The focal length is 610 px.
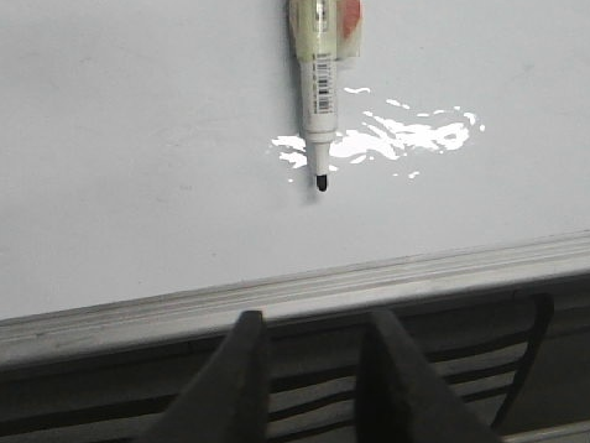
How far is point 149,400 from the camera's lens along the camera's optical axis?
14.44 inches

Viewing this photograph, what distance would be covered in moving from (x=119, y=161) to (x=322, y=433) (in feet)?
0.981

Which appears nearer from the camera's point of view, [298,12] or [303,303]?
[298,12]

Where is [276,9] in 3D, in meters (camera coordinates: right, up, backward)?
(-0.008, 0.089, -0.253)

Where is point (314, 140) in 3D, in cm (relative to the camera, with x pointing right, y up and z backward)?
(0.8, 3.3, -24.5)

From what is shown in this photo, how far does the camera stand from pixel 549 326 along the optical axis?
0.440 meters

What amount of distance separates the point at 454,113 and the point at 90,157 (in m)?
0.158

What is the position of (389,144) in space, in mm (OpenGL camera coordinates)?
(42, 34, -268)

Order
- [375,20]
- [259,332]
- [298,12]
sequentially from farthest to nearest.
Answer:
[375,20] > [298,12] > [259,332]

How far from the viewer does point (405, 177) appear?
0.893 ft

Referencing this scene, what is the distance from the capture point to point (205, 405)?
8.1cm

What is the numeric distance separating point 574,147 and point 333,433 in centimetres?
29.8

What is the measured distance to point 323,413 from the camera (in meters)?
0.447

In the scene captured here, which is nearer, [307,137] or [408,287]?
[307,137]

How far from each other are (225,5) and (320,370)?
23.6cm

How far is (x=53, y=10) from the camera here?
0.245m

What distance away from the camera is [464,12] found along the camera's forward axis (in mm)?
260

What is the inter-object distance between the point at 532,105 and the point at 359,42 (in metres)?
0.087

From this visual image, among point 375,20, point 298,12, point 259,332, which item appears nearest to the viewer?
point 259,332

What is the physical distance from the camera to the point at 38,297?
26.8cm

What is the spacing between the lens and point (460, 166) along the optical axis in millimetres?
274

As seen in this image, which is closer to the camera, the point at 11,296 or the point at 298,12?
the point at 298,12
